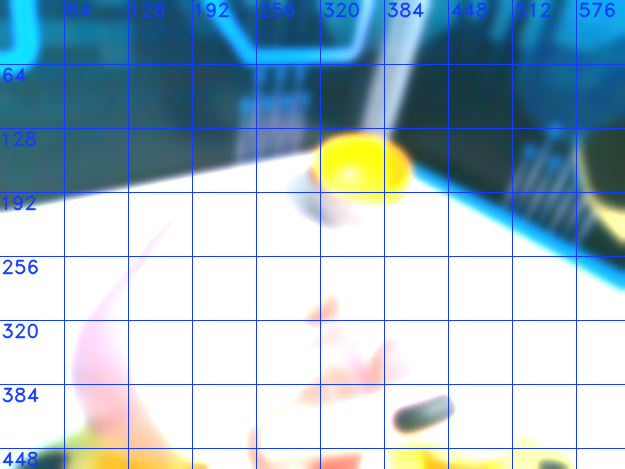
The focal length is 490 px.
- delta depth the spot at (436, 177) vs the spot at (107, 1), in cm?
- 34.8 cm
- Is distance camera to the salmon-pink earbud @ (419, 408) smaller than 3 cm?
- no
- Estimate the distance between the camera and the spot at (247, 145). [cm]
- 68.8 cm
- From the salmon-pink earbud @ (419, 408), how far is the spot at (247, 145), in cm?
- 65.8 cm
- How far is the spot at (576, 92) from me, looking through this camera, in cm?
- 63.9 cm
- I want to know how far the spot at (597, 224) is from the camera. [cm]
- 66.3 cm
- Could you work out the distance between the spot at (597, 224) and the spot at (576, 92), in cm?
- 17.6 cm
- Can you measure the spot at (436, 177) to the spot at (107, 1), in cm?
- 55.1 cm
